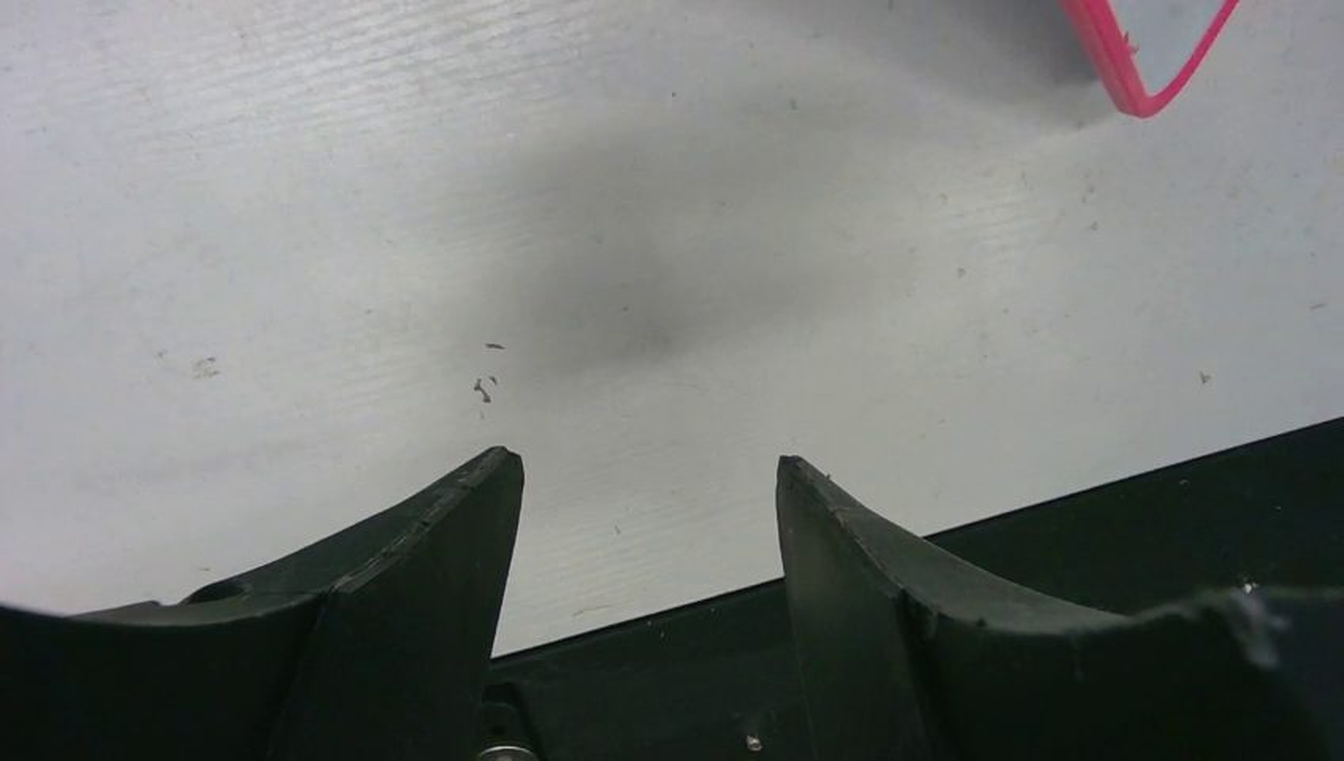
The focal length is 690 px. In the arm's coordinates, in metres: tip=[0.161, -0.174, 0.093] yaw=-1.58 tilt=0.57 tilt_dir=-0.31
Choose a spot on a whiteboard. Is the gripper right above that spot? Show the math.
Whiteboard: at (666, 317)
Where the gripper would land: (608, 354)
Offset right in the image ≈ 0.019 m
Offset up in the image ≈ 0.011 m
Image right, in the arm's axes = (cos(yaw), sin(yaw)) = (cos(-1.58), sin(-1.58)) = (-0.009, -1.000)
Image up, in the arm's axes = (-sin(yaw), cos(yaw)) = (1.000, -0.009)
Move = offset right · image right + offset up · image up = 0.019 · (-0.009, -1.000) + 0.011 · (1.000, -0.009) = (0.011, -0.019) m
Target = tip + move = (0.161, -0.174) + (0.011, -0.019) = (0.172, -0.193) m
Length of the move = √(0.011² + (-0.019)²) = 0.022 m
Lined up (within 0.02 m)? 0.022 ≥ 0.02, so no
